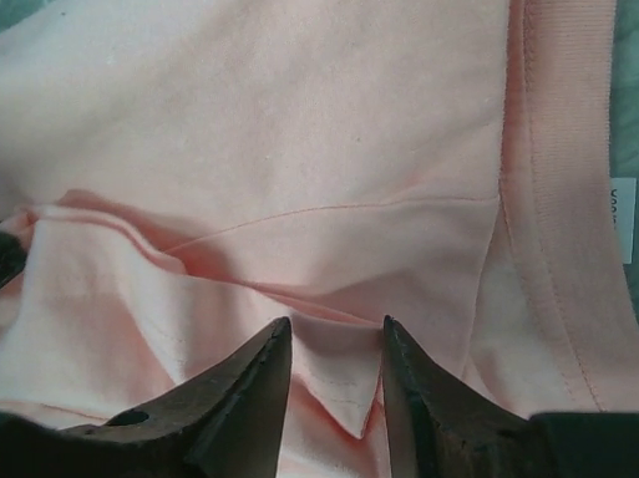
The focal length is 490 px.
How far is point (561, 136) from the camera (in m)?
0.127
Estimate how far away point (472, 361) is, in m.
0.160
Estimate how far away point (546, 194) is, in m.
0.135
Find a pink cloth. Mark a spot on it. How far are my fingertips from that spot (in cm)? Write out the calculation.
Where the fingertips would meet: pixel (335, 332), depth ≈ 14.9 cm
Pink cloth: pixel (227, 152), depth ≈ 13.9 cm
Forward = object depth - fingertip depth = 13.9 - 14.9 = -1.0 cm
Right of the fingertips ≈ -3.0 cm
Down from the fingertips ≈ -5.2 cm
Total distance = √(forward² + right² + down²) = √((-1.0)² + (-3.0)² + (-5.2)²) = 6.1 cm
